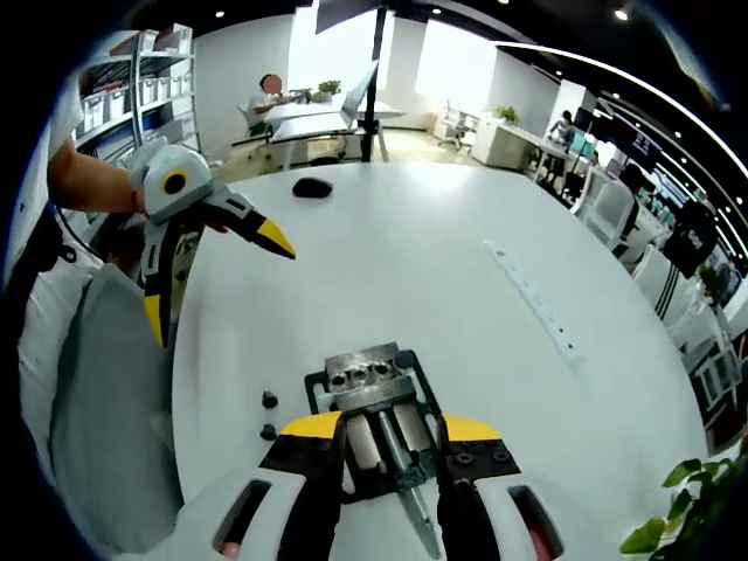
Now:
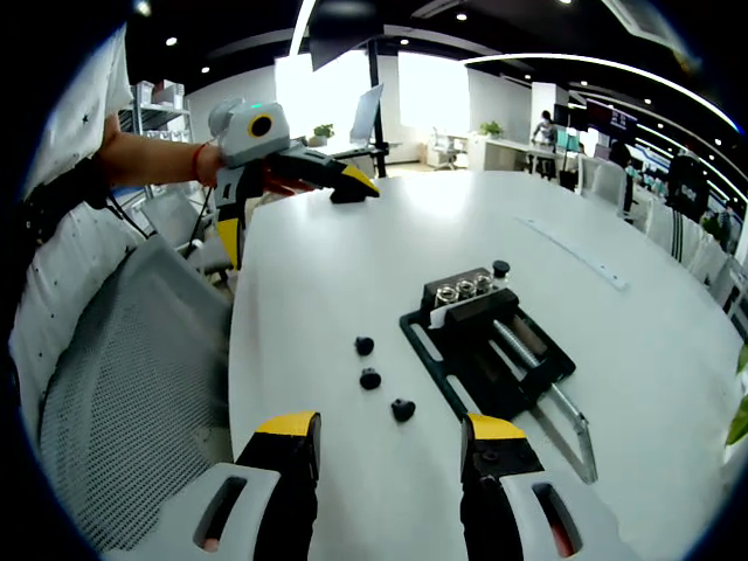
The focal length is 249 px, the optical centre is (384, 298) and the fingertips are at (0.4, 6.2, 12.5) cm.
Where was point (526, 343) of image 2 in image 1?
[409, 437]
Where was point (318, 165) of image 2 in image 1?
[236, 217]
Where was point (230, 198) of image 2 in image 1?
[154, 266]
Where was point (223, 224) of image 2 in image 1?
[148, 301]
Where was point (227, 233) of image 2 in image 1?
[151, 309]
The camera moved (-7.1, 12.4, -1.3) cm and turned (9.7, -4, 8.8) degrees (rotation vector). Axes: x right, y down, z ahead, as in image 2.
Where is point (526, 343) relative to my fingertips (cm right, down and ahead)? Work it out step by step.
In image 1: (409, 437)
Lens distortion: too large to triangulate
Depth by eye ≈ 20.3 cm
Right of the camera ≈ 13.2 cm
Down from the camera ≈ 4.1 cm
Offset = (right, down, depth) − fingertips = (13.2, 4.1, 20.3) − (0.4, 6.2, 12.5) = (12.8, -2.1, 7.8) cm
Would the fingertips close on that exact spot? no
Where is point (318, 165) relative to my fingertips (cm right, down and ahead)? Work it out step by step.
In image 1: (236, 217)
Lens distortion: too large to triangulate
Depth by eye ≈ 23.7 cm
Right of the camera ≈ -7.3 cm
Down from the camera ≈ -14.6 cm
Offset = (right, down, depth) − fingertips = (-7.3, -14.6, 23.7) − (0.4, 6.2, 12.5) = (-7.7, -20.8, 11.2) cm
Would the fingertips close on that exact spot? no
